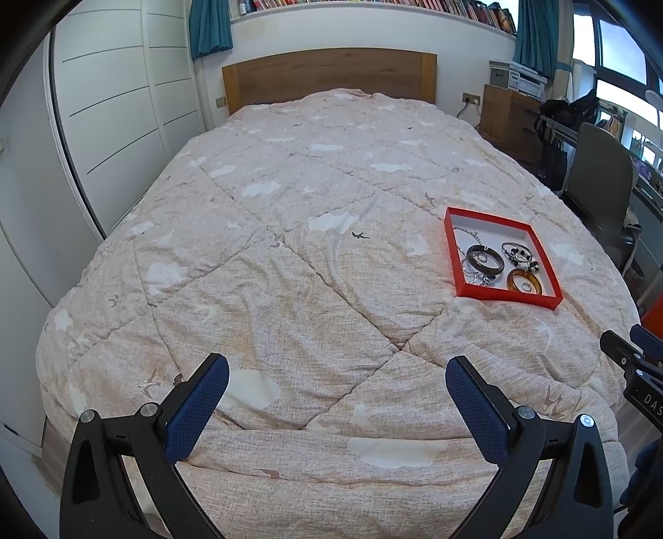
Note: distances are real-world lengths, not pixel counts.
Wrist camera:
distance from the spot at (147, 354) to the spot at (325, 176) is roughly 56.8 centimeters
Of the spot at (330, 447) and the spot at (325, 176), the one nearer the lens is the spot at (330, 447).
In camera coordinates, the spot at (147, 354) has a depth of 29.9 centimeters.
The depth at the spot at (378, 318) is 33.7 centimeters.
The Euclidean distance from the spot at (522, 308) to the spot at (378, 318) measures 22.6 centimeters.
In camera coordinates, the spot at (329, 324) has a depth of 34.1 centimeters.
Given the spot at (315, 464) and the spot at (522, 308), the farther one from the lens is the spot at (522, 308).
